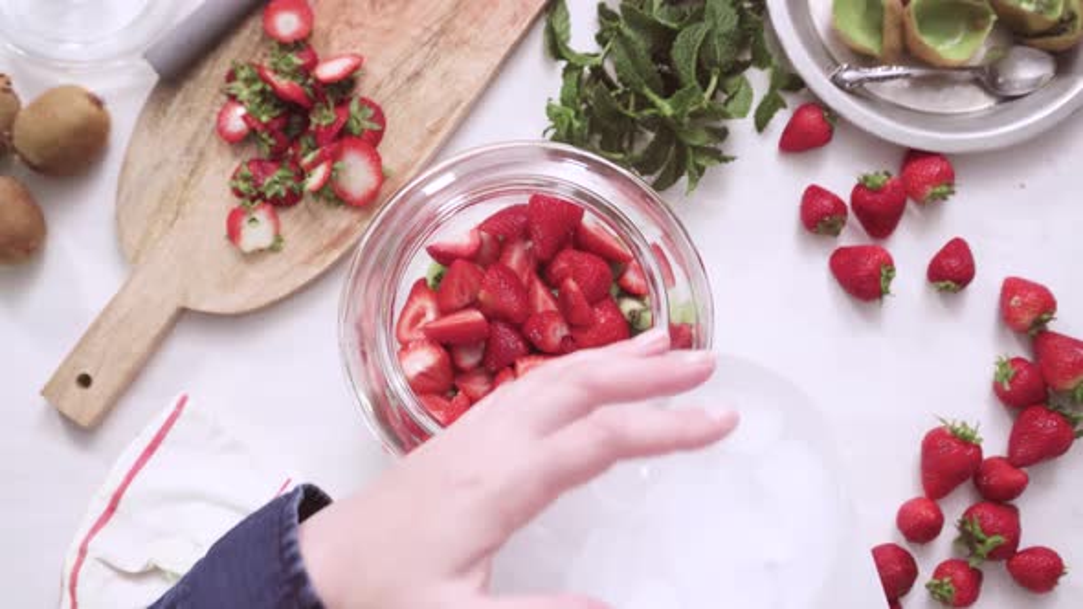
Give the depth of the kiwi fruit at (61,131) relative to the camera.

84.6cm.

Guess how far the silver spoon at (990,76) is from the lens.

87.8cm.

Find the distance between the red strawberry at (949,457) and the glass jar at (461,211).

27.9cm.

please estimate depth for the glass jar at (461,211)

83.8cm.

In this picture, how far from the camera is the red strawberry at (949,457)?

87.0cm.

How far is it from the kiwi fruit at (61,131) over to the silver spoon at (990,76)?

47.2cm.

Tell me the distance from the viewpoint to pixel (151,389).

86.9cm.

